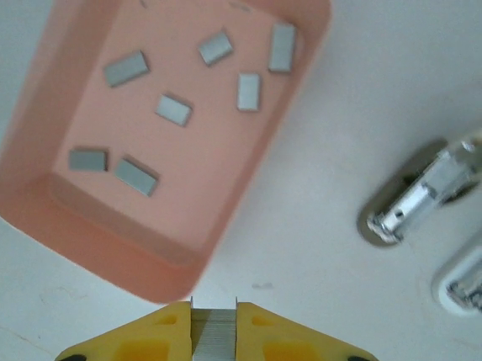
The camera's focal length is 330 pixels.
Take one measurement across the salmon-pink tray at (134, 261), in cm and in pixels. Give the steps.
True size ≈ 13.7 cm
Edges: (38, 48), (259, 161)
Apparent size = √((259 − 38)² + (161 − 48)²) = 248 px
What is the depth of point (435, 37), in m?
0.182
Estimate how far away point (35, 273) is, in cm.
23.3
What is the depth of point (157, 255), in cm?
21.7
